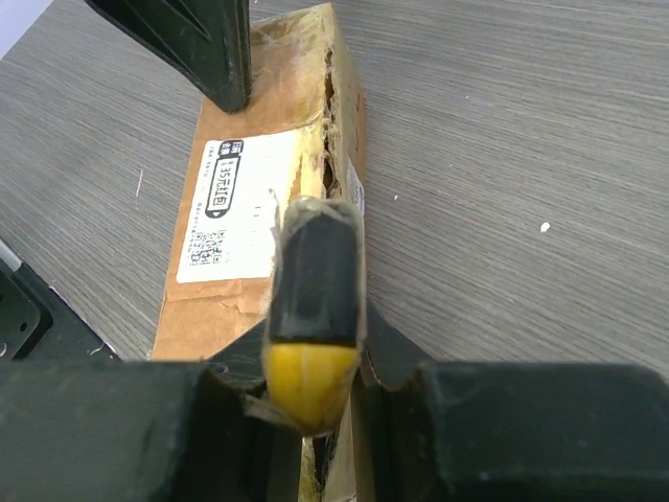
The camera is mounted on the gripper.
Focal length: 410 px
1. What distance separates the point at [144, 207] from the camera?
0.301m
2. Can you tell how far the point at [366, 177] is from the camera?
0.250m
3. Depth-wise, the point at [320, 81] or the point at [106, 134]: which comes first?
the point at [320, 81]
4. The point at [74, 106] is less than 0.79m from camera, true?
yes
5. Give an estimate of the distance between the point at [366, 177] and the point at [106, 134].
0.244m
